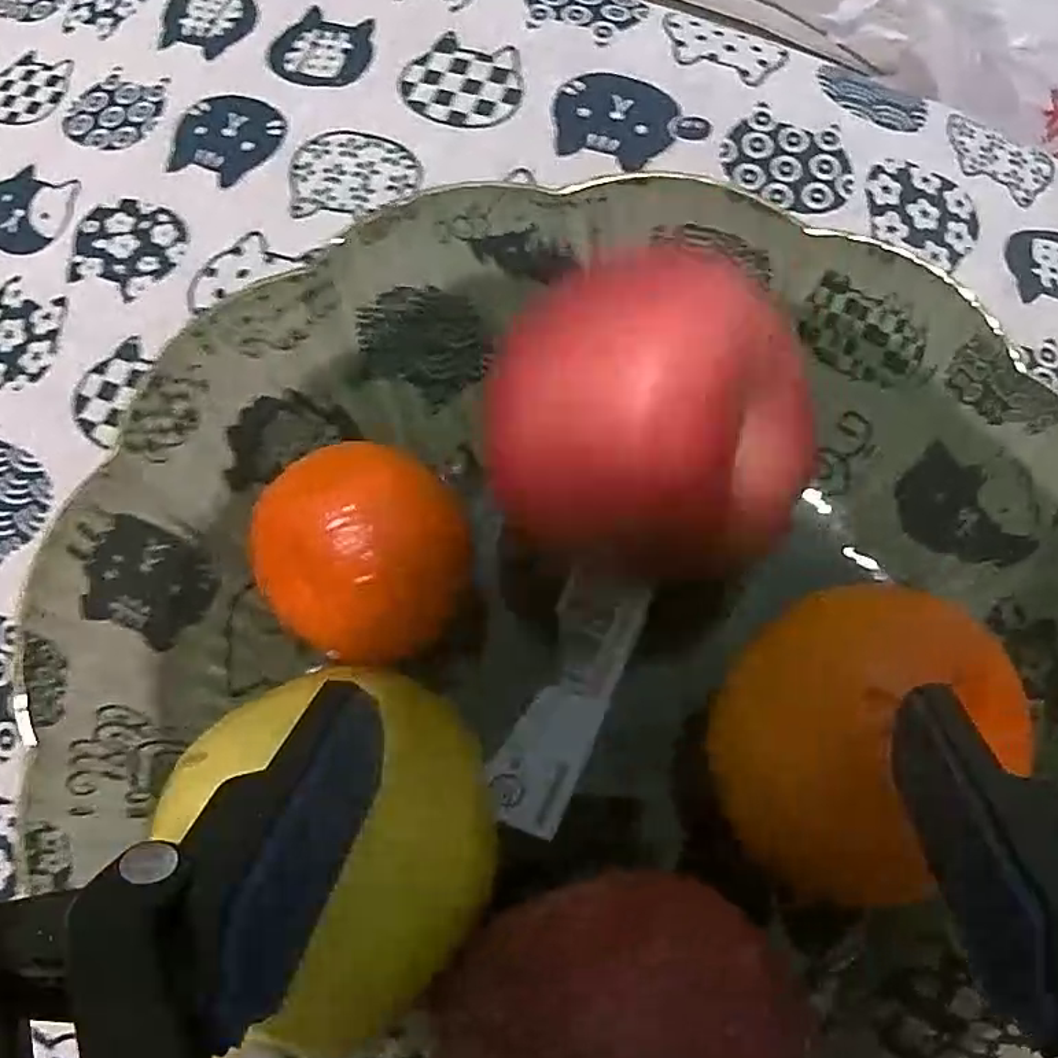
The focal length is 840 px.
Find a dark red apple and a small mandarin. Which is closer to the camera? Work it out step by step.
Dark red apple: pixel (638, 1042), depth ≈ 10.5 cm
Small mandarin: pixel (360, 550), depth ≈ 15.6 cm
Comparison: 10.5 < 15.6
Closer to the camera: dark red apple
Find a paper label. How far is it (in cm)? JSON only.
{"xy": [570, 712], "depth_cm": 19.0}
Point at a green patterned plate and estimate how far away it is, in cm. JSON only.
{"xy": [203, 460], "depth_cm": 19.6}
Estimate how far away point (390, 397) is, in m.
0.217
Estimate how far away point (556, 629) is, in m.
0.199
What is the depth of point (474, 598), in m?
0.199
